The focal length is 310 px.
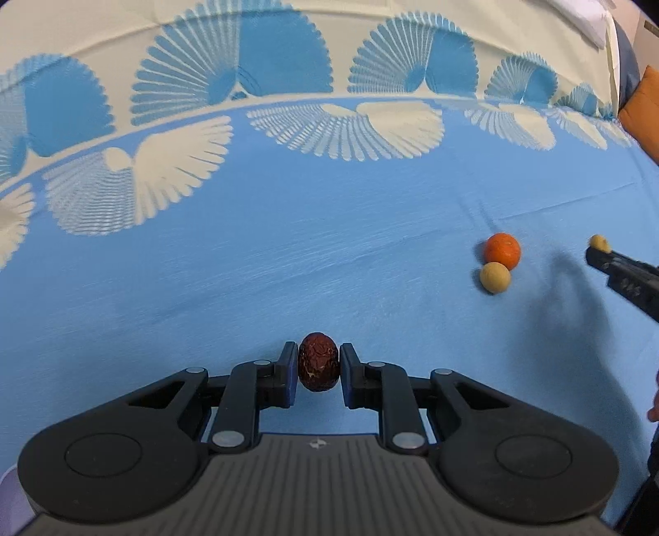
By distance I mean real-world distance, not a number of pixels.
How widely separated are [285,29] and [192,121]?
0.174 meters

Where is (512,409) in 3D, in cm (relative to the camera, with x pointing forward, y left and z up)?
(6.4, -5.1, -3.6)

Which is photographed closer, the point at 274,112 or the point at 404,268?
the point at 404,268

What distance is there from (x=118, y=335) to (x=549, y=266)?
15.58 inches

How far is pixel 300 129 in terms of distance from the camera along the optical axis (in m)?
0.347

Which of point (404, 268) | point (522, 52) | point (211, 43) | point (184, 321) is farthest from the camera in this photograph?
point (522, 52)

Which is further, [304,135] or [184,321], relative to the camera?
[304,135]

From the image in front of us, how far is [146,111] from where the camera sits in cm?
30.5

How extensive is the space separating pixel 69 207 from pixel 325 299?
1.078 feet

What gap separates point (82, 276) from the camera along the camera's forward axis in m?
0.229

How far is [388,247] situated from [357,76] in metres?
0.297

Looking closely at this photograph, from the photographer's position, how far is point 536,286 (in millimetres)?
232

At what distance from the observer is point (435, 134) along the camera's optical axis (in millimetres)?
359

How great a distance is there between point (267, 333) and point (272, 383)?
0.375 ft

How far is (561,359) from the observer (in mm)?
191

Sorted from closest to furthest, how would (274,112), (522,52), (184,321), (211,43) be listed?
1. (184,321)
2. (211,43)
3. (274,112)
4. (522,52)

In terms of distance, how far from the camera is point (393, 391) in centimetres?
8.5

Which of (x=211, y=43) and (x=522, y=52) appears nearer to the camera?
(x=211, y=43)

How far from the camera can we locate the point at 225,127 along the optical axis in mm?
342

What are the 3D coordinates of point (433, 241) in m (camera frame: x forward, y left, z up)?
(0.258, -0.100, 0.030)

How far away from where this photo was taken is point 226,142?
0.329 metres

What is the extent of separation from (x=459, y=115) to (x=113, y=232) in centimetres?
49.9

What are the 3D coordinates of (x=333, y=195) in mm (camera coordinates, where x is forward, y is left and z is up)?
(286, -12, 76)
